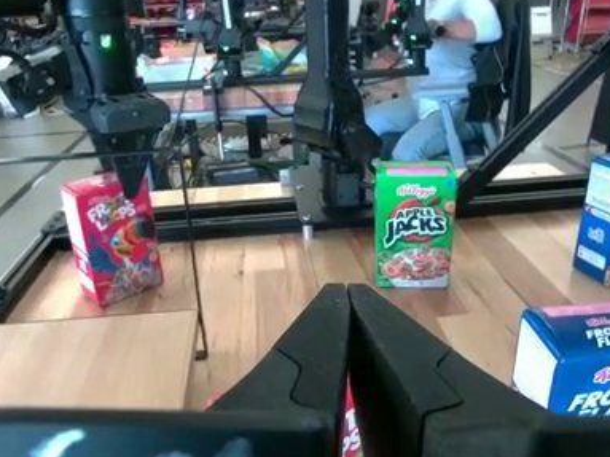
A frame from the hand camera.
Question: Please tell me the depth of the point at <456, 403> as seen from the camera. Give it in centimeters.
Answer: 6 cm

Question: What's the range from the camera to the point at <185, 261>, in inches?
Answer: 23 in

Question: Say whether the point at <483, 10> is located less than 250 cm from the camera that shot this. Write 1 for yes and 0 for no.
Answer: 1

